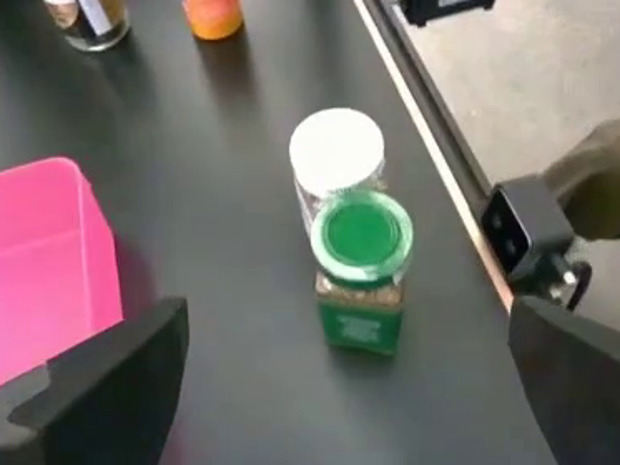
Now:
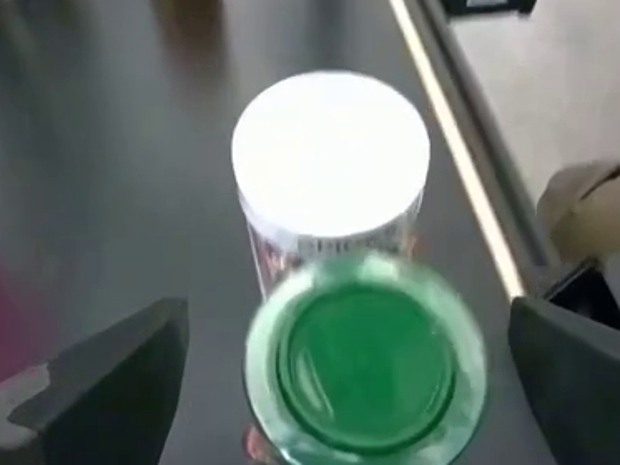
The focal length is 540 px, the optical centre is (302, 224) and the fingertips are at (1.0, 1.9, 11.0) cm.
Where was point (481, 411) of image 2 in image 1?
[411, 246]
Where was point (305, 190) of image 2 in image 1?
[327, 168]
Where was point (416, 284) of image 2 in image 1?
[383, 202]
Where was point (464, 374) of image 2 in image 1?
[404, 234]
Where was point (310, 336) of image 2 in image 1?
[339, 224]
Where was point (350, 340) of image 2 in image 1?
[356, 224]
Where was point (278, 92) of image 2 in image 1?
[310, 123]
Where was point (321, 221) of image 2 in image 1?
[336, 181]
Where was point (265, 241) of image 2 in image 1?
[310, 194]
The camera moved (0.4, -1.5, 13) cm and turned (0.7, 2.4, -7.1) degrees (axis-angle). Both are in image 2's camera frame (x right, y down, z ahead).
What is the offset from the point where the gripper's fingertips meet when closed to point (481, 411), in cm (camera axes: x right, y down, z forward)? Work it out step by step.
Same point in image 1: (411, 246)
Lens distortion: small
With the camera's turn undone = (411, 246) rotated by (-0.7, -2.4, 7.1) degrees = (384, 264)
Shift in y = 264 - 411 = -147 px
Pixels from centre = 264 - 224 = 40 px
Depth = (focal length × move down - pixels from centre × move ahead) / shift = (540 × (-1.5) - 40 × 13) / (-147) = (-810 - 520) / (-147) = -1330 / (-147) = 9.0 cm
Right of the camera = (x - centre x) × depth / focal length = (481 - 302) × 9.0 / 540 = 3.0 cm
Down from the camera = (y - centre y) × depth / focal length = (411 - 224) × 9.0 / 540 = 3.1 cm
Offset = (right, down, depth) - fingertips = (3.0, 3.1, 9.0) - (1.0, 1.9, 11.0) = (2.0, 1.2, -2.0) cm
Between the fingers? maybe
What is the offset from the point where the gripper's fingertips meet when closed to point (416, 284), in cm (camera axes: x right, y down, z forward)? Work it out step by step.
Same point in image 1: (383, 202)
Lens distortion: small
With the camera's turn undone = (383, 202) rotated by (-0.7, -2.4, 7.1) degrees = (362, 217)
Shift in y = 217 - 284 = -67 px
Pixels from centre = 217 - 224 = -7 px
Depth = (focal length × move down - pixels from centre × move ahead) / shift = (540 × (-1.5) - (-7) × 13) / (-67) = (-810 - (-91)) / (-67) = -719 / (-67) = 10.7 cm
Right of the camera = (x - centre x) × depth / focal length = (416 - 302) × 10.7 / 540 = 2.3 cm
Down from the camera = (y - centre y) × depth / focal length = (284 - 224) × 10.7 / 540 = 1.2 cm
Offset = (right, down, depth) - fingertips = (2.3, 1.2, 10.7) - (1.0, 1.9, 11.0) = (1.3, -0.7, -0.3) cm
Between the fingers? yes
